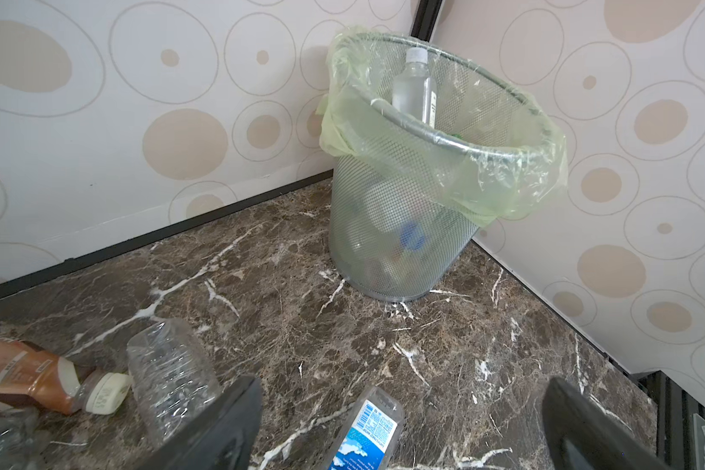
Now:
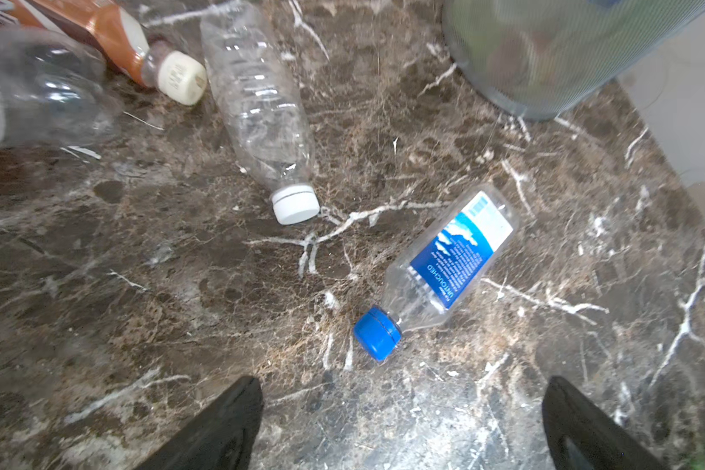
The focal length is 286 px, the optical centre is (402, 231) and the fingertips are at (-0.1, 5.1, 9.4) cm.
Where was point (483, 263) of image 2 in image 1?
[375, 469]
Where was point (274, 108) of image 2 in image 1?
[188, 396]
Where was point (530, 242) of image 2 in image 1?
[430, 411]
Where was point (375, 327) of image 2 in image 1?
out of view
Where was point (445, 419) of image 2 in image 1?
out of view
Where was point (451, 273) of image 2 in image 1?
out of view
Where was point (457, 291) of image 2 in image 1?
out of view
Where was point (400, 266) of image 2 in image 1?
out of view
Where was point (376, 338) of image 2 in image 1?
out of view
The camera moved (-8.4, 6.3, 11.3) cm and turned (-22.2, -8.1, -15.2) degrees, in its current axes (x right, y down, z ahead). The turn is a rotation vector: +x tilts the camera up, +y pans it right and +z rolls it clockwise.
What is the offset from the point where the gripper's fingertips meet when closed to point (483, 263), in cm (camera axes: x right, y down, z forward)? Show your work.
Same point in image 1: (375, 469)
Lens distortion: small
With the camera's turn undone = (375, 469) rotated by (22.2, 8.1, 15.2) degrees = (381, 314)
Parallax in x = 381 - 483 = -102 px
Pixels from centre = 381 - 402 = -21 px
Depth = (focal length * move right - pixels from centre * move ahead) / parallax = (286 * (-8.4) - (-21) * 11.3) / (-102) = (-2402.4 - (-237.3)) / (-102) = -2165.1 / (-102) = 21.2 cm
Right of the camera = (x - centre x) * depth / focal length = (483 - 402) * 21.2 / 286 = 6.0 cm
Down from the camera = (y - centre y) * depth / focal length = (263 - 231) * 21.2 / 286 = 2.4 cm
From the fingertips = (right, down, depth) - fingertips = (6.0, 2.4, 21.2) - (-0.1, 5.1, 9.4) = (6.1, -2.7, 11.8) cm
Between the fingers? no
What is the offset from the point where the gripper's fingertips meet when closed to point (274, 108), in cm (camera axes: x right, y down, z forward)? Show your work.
Same point in image 1: (188, 396)
Lens distortion: small, but non-square pixels can throw off triangulation
Estimated depth ≈ 21.1 cm
Right of the camera ≈ -9.4 cm
Down from the camera ≈ -8.5 cm
From the fingertips = (right, down, depth) - fingertips = (-9.4, -8.5, 21.1) - (-0.1, 5.1, 9.4) = (-9.3, -13.6, 11.7) cm
Between the fingers? no
